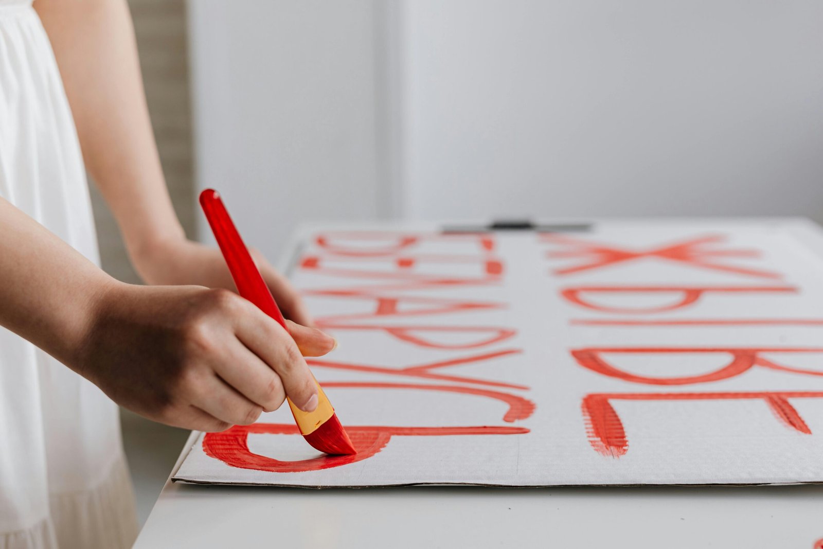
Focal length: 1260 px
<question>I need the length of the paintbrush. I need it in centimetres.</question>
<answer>19.5cm</answer>
